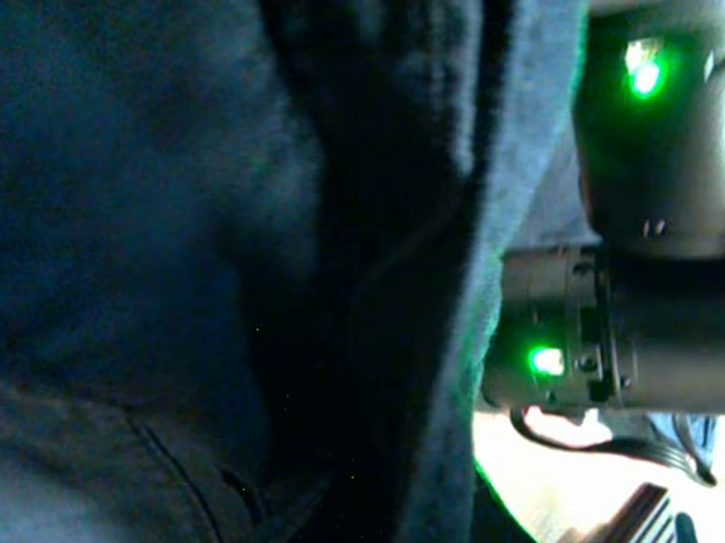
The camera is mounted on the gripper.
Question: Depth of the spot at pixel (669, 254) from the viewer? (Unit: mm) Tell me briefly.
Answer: Around 110 millimeters.

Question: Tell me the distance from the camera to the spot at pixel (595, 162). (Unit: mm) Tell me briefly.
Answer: It's about 110 millimeters away.

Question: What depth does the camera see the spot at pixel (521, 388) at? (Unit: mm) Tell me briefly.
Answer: 152 millimeters or so.

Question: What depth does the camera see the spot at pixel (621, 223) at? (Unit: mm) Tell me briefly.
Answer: It's about 113 millimeters away.

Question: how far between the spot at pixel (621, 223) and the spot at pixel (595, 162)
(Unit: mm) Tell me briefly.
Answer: Looks like 16 millimeters.

